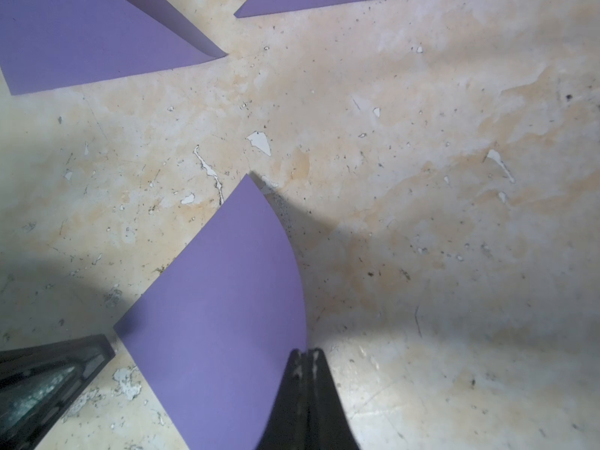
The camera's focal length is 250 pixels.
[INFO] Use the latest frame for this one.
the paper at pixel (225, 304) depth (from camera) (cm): 16.4
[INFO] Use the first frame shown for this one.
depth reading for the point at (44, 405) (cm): 13.5
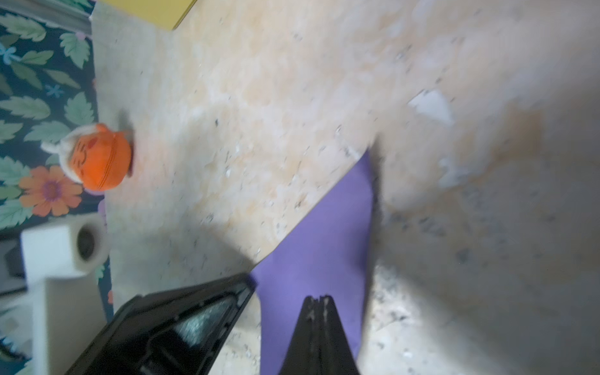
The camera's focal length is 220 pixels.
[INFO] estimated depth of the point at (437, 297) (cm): 9.5
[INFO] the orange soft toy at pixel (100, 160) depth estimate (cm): 32.7
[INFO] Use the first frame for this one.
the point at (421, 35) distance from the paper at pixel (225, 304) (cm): 20.1
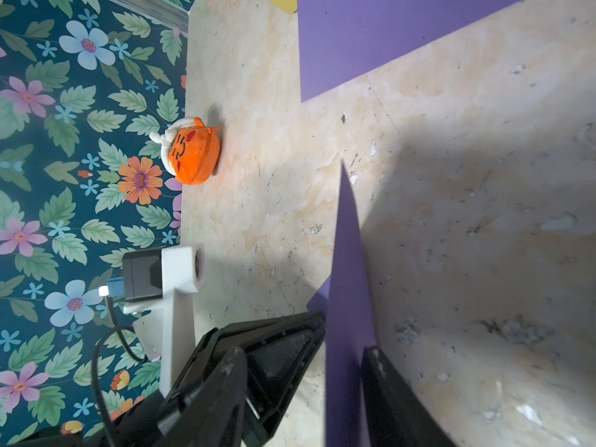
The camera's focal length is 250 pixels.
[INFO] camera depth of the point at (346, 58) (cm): 19.3
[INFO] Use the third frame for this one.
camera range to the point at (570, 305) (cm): 10.0
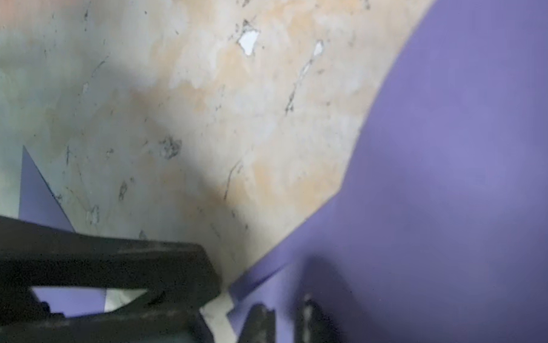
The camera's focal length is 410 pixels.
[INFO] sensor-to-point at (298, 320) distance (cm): 9.4
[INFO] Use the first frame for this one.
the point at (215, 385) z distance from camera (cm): 16.2
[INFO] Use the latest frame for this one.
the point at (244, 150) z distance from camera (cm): 10.7
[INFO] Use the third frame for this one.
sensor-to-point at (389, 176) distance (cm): 16.2
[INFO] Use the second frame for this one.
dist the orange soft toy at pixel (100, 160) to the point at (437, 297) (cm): 42.6
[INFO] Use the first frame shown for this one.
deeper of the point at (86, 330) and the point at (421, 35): point at (86, 330)
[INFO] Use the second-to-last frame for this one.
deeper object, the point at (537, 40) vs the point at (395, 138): point at (395, 138)
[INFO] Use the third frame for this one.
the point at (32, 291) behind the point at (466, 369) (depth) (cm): 36.3
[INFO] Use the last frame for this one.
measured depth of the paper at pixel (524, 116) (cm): 6.1
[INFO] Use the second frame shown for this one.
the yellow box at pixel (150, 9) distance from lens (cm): 22.1
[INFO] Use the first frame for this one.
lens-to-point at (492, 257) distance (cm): 14.1
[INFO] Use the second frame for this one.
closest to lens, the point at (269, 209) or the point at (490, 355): point at (490, 355)
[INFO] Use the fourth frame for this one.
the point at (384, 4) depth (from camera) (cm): 7.3
